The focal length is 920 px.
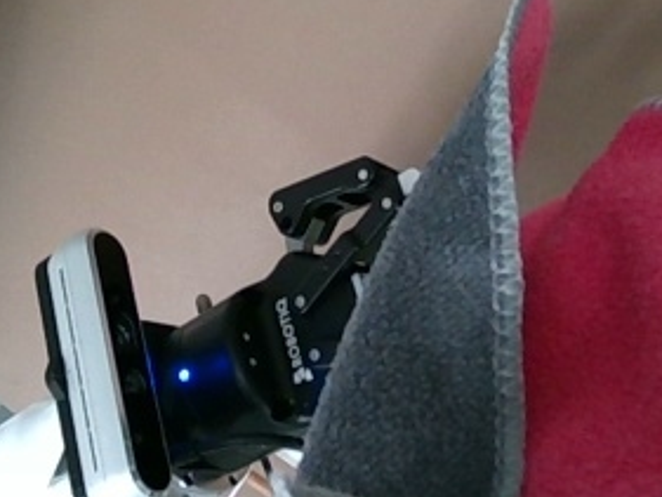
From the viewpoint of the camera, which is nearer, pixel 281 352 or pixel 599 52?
pixel 281 352

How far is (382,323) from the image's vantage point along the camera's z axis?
190 millimetres

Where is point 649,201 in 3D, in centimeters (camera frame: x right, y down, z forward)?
(7.4, -1.1, 21.2)

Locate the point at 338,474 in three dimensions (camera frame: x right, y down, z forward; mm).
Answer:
(1, 44, 175)

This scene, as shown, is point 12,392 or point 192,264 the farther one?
point 12,392

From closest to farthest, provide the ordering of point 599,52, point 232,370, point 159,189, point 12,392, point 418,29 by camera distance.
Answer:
point 232,370 → point 599,52 → point 418,29 → point 159,189 → point 12,392

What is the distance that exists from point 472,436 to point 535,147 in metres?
0.520

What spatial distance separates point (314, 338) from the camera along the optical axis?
35.8 cm

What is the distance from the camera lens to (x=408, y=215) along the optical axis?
203 mm

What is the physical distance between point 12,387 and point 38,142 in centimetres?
50.5

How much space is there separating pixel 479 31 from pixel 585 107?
9.0 cm

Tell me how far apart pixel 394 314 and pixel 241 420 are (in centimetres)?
18.6

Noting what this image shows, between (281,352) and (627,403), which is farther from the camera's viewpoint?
(281,352)

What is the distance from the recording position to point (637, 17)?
1.928 feet

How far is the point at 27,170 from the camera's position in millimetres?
977

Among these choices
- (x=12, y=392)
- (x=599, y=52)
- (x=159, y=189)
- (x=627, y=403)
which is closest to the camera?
(x=627, y=403)

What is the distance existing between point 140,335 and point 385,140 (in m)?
0.390

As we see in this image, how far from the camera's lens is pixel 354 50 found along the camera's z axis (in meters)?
0.700

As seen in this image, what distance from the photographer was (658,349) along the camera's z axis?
18.4 cm

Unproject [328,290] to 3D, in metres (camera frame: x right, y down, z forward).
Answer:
(-0.001, 0.017, 0.360)

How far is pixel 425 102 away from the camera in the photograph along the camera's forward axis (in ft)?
2.288

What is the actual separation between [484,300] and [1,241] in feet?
3.234

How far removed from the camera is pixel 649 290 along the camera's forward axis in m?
0.195
